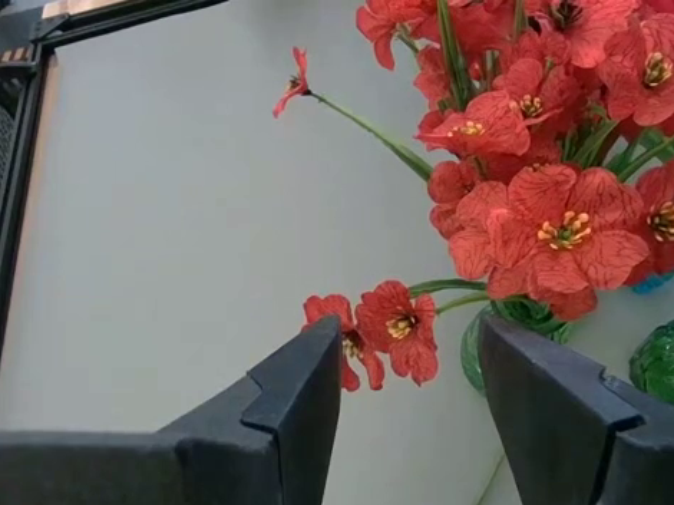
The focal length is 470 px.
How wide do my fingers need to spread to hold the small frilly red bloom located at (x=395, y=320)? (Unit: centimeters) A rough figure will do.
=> 3 cm.
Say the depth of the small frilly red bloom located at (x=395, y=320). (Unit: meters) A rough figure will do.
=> 0.14 m.
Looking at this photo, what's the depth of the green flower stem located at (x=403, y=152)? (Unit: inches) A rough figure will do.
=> 9 in.
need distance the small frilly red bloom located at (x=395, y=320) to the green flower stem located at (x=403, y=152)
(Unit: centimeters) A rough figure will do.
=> 12 cm.
